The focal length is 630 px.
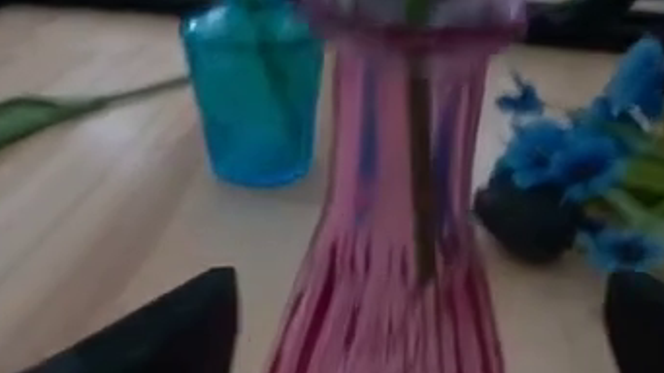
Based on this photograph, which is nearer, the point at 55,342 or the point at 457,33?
the point at 457,33

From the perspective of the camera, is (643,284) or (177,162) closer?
(643,284)

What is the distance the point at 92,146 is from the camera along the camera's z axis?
1.173 ft

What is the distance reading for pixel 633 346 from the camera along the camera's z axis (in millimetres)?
94

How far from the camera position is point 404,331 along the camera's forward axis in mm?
115

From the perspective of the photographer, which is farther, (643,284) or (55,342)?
(55,342)

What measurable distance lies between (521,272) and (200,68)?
0.568 feet

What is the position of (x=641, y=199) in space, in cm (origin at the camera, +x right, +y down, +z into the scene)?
(13.9, 0.6, 27.3)

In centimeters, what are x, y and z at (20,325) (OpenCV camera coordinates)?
(-11.5, 5.1, 23.9)

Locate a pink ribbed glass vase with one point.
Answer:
(371, 325)

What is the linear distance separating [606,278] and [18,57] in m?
0.43

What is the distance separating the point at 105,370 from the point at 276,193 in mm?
249

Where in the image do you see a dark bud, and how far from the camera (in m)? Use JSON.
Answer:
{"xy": [527, 218], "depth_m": 0.252}

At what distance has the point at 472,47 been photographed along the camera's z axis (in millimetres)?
91

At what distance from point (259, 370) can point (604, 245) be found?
133mm

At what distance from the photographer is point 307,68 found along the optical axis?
0.30m

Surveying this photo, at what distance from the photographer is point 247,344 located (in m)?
0.23

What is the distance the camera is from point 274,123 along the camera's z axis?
1.007 feet

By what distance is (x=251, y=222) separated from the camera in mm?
296
